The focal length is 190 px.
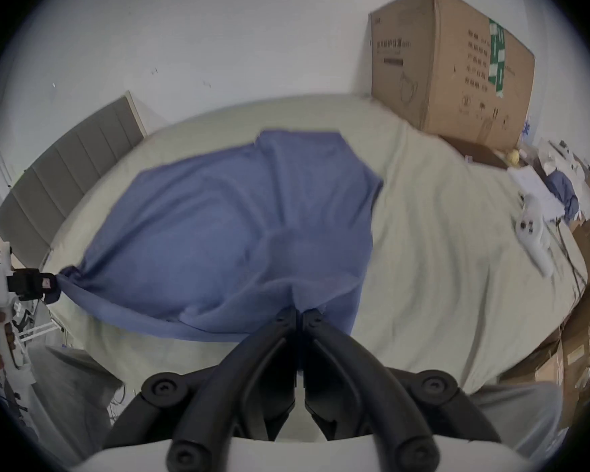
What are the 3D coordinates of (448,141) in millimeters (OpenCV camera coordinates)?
(471, -285, 412)

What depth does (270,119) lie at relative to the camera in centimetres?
57.5

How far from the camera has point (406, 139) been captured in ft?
1.337

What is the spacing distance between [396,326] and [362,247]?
0.100 meters

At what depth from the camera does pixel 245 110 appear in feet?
2.387

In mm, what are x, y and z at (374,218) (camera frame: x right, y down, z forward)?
(111, -24, 251)

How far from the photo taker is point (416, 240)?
22.2cm

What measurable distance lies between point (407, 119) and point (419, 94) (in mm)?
115

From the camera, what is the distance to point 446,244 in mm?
210

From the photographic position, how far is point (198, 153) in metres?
0.467

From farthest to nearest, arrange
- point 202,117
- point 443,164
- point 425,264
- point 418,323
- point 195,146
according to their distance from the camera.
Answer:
point 202,117, point 195,146, point 443,164, point 425,264, point 418,323

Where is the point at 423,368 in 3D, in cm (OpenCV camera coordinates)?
(12.5, 13.2, 13.1)

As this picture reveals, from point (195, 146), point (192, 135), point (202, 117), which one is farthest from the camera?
point (202, 117)

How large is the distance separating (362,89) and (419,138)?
685 millimetres

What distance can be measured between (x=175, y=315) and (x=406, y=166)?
450 millimetres

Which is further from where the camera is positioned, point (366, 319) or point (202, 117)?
point (202, 117)

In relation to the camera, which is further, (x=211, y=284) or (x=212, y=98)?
(x=212, y=98)

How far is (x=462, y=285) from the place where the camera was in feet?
0.564

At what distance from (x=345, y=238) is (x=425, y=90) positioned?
0.555m

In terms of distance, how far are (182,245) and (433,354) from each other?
338 millimetres

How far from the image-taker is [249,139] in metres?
0.470

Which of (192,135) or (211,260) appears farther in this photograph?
(192,135)

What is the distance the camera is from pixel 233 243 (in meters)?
0.241
